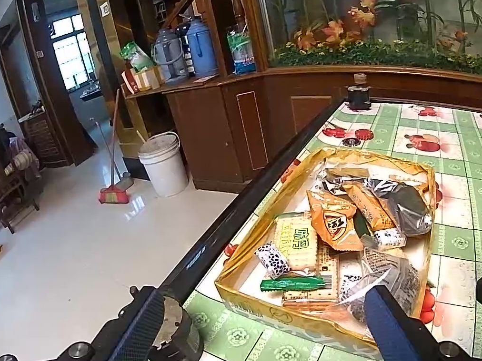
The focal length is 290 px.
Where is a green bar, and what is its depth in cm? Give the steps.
Pixel: (289, 284)
Edge pixels: (260, 283), (324, 283)
Apparent span = 324 - 260 = 64 px
Actual span ≈ 6.1 cm
Depth = focal length * actual span / apparent span = 290 * 6.1 / 64 = 27.6 cm
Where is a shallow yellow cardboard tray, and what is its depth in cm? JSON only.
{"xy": [244, 303], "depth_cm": 26.1}
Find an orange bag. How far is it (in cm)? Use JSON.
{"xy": [333, 221], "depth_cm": 30.7}
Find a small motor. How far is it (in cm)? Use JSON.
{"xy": [178, 333], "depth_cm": 22.1}
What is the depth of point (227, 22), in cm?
143.9
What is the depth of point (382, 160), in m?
0.418
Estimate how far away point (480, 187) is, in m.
0.373
